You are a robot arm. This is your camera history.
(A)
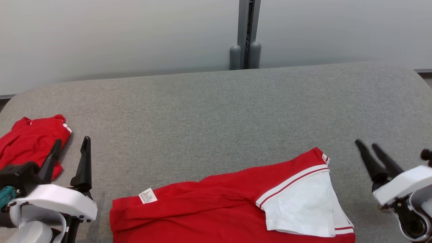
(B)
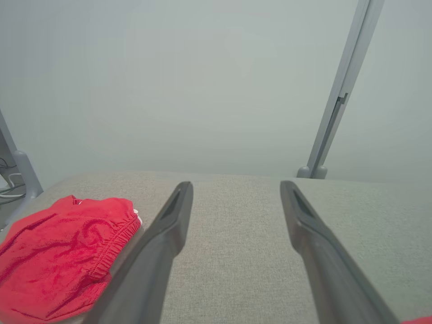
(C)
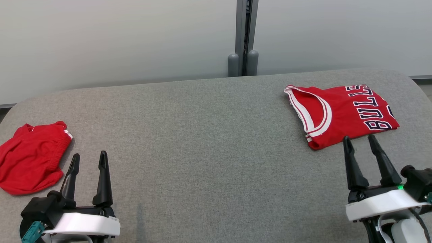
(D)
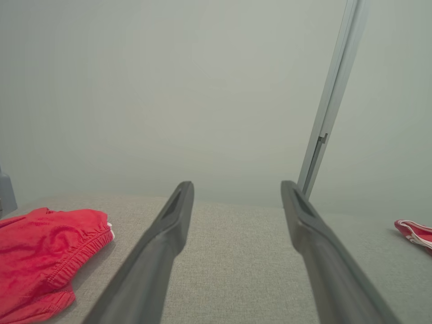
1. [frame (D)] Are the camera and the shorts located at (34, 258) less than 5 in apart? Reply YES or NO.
NO
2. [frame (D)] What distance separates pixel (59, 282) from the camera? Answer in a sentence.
It's roughly 9.3 in from the lens.
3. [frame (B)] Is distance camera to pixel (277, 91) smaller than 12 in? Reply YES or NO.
NO
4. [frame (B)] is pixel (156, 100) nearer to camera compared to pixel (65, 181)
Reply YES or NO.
NO
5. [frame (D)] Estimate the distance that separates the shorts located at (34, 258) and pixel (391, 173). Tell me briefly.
Roughly 38.2 in in a straight line.
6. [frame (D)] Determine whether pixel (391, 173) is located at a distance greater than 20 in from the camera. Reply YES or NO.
YES
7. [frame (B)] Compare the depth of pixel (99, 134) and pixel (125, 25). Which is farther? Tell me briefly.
Farther: pixel (99, 134)
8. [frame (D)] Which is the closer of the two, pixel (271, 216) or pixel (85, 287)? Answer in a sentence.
Pixel (85, 287) is closer to the camera.
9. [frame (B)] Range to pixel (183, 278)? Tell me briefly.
Close to 10.7 in.
